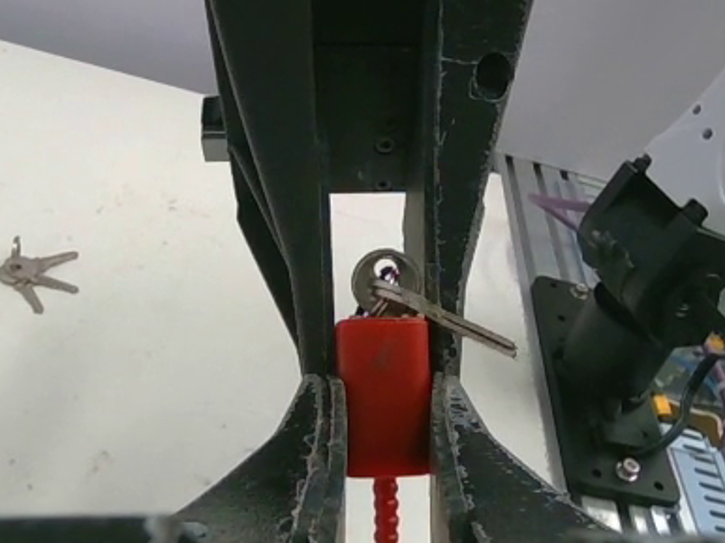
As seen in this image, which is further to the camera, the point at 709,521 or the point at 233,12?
the point at 709,521

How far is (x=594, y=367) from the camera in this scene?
1.489 ft

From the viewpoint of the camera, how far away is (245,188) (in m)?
0.197

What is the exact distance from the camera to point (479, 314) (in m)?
0.515

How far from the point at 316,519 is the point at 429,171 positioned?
8.9cm

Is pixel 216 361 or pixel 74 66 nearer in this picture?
pixel 216 361

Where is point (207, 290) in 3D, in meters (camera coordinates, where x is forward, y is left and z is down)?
(0.464, 0.096, 0.012)

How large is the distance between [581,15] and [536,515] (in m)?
0.655

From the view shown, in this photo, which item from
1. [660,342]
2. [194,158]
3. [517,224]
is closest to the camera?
[660,342]

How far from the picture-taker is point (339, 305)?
50.8 cm

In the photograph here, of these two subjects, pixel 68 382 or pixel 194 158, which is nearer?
pixel 68 382

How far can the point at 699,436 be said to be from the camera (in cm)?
47.4

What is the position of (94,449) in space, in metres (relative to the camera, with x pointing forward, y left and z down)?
(0.353, 0.128, 0.086)

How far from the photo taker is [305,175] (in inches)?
5.93

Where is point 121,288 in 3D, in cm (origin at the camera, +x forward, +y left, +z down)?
(44.6, 14.4, 1.1)

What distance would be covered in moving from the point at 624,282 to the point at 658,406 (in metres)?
0.115

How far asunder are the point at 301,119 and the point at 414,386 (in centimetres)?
5.8

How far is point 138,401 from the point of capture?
1.255 ft

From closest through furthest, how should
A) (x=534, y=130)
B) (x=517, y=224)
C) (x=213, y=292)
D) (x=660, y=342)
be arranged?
(x=660, y=342) → (x=213, y=292) → (x=517, y=224) → (x=534, y=130)

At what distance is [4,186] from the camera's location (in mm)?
493

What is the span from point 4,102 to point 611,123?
0.533 meters

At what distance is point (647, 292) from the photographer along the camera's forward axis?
392 millimetres

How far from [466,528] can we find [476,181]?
0.091 m
